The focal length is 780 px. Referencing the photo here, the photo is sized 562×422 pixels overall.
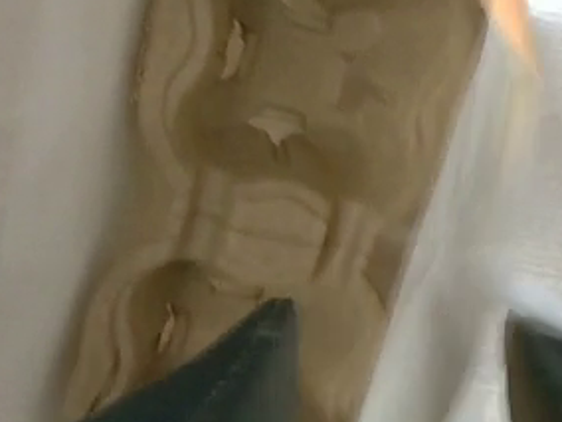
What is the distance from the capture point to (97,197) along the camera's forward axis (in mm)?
234

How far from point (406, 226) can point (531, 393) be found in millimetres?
133

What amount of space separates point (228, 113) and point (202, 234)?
3.9cm

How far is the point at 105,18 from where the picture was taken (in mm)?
220

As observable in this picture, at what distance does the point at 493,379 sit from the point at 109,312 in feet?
0.76

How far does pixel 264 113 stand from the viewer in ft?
0.83

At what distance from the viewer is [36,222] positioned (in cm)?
21.9

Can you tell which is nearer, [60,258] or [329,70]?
[60,258]

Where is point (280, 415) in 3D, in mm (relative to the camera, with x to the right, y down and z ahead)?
(0, 35, 135)

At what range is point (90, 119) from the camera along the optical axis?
0.739ft

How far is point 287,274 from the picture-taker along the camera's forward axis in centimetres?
25.0

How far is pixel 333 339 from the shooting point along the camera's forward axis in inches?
9.81

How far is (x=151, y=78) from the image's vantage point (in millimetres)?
236

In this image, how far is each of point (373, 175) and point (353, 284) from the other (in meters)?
0.04

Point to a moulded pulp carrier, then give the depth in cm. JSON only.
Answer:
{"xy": [280, 123], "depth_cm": 25.4}

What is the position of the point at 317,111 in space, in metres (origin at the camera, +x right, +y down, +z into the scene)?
(0.012, -0.032, 0.254)

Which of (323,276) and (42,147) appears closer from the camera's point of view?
(42,147)
